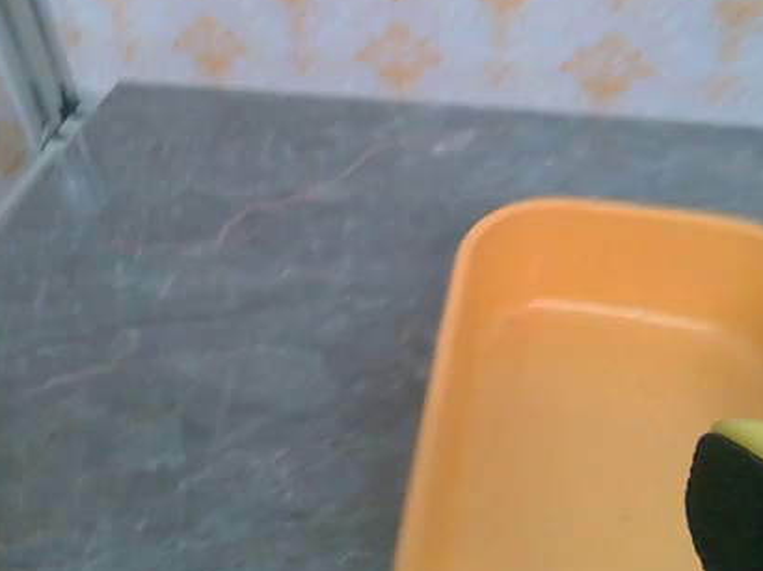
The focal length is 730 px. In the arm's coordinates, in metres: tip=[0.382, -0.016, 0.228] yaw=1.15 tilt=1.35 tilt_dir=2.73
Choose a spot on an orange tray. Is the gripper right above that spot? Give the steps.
Orange tray: pixel (633, 385)
Spot straight below the gripper: below the picture
Gap right in the picture ≈ 0.129 m
Gap up in the picture ≈ 0.154 m
Picture right, in the arm's axes = (cos(yaw), sin(yaw)) = (cos(1.15), sin(1.15)) = (0.408, 0.913)
Picture up, in the arm's axes = (-sin(yaw), cos(yaw)) = (-0.913, 0.408)
Move = gap right · picture right + gap up · picture up = 0.129 · (0.408, 0.913) + 0.154 · (-0.913, 0.408) = (-0.088, 0.181) m
New position = tip + move = (0.382, -0.016) + (-0.088, 0.181) = (0.294, 0.165) m
Length of the move = √((-0.088)² + 0.181²) = 0.201 m
Lined up (within 0.02 m)? 0.201 ≥ 0.02, so no
